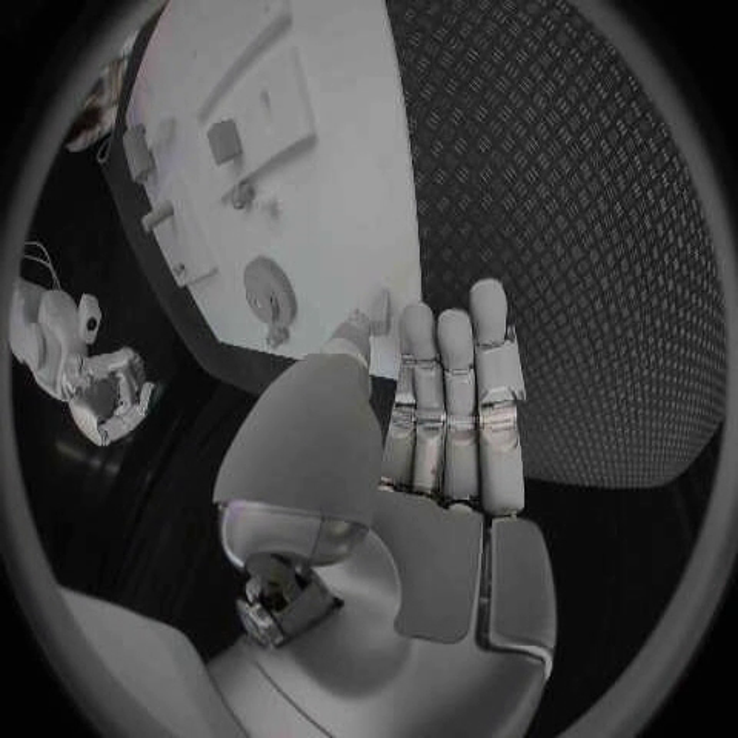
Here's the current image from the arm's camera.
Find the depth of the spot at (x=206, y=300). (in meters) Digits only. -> 0.249
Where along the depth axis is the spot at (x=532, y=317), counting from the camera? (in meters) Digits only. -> 0.109
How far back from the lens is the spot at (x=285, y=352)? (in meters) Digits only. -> 0.244
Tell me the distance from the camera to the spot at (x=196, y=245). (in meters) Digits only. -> 0.177
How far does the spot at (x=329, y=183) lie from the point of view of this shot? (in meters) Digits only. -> 0.107
